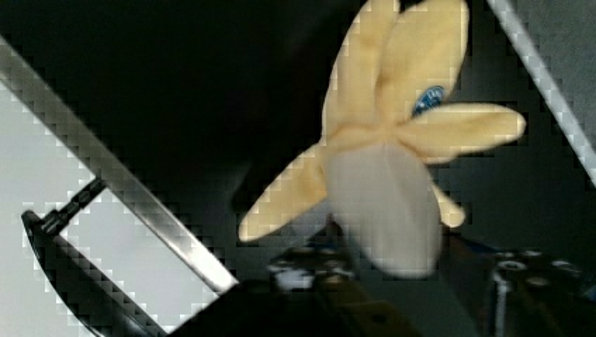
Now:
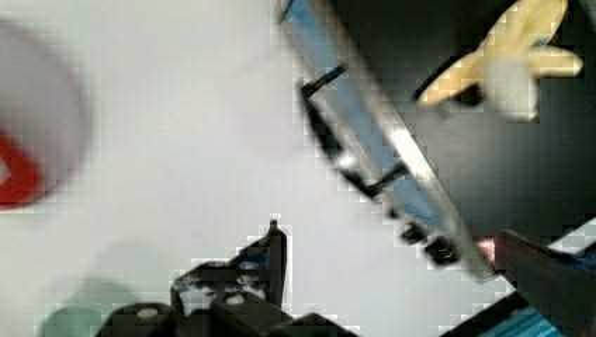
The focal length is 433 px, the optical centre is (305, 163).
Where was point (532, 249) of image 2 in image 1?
on the gripper
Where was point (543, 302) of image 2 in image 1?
on the gripper
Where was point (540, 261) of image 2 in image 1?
on the gripper
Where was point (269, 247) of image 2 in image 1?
on the gripper
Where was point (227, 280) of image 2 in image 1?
on the gripper
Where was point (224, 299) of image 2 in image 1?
on the gripper
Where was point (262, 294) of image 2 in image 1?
on the gripper
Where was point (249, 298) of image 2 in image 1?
on the gripper
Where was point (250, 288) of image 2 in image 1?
on the gripper
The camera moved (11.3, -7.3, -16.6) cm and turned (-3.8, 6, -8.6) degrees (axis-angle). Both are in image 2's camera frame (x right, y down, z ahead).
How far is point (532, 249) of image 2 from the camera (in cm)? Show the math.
Match in image 1: it moves with the camera, so can't triangulate
Depth: about 14.7 cm
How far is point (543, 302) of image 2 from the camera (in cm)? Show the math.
Match in image 1: it moves with the camera, so can't triangulate
Depth: about 13.9 cm
